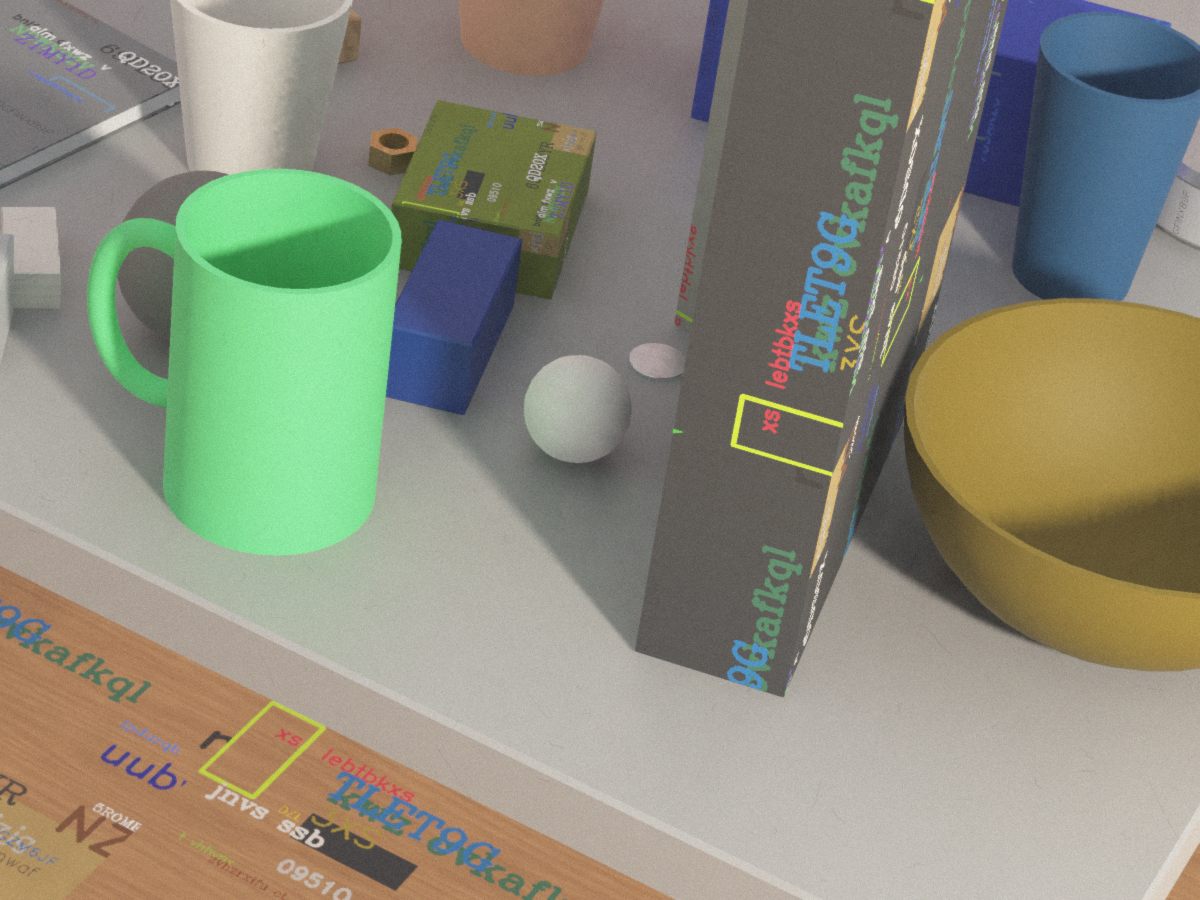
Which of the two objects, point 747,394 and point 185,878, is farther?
point 185,878

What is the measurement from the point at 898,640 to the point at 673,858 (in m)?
0.13

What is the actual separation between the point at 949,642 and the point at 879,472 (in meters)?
0.09

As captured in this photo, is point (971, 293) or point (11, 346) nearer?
point (11, 346)

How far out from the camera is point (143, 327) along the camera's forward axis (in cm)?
116.9

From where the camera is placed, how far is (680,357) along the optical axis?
1194 millimetres

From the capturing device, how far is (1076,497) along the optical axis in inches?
45.07

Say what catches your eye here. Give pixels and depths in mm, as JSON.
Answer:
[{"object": "box", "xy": [498, 186], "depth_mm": 1222}]

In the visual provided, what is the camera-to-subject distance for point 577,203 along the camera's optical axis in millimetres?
1244

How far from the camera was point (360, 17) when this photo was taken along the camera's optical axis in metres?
1.38

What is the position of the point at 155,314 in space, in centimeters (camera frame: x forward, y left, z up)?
(113.1, 16.5, 5.0)

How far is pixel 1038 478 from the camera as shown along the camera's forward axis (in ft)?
3.75

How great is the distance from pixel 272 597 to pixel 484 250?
19.2cm

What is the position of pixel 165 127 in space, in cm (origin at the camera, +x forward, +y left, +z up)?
(128.4, 18.3, 13.5)

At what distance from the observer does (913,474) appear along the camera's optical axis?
1059 mm

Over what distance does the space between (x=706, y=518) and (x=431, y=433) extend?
6.42 inches

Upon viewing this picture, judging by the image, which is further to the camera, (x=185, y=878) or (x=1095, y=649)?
(x=185, y=878)

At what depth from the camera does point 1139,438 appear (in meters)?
1.15
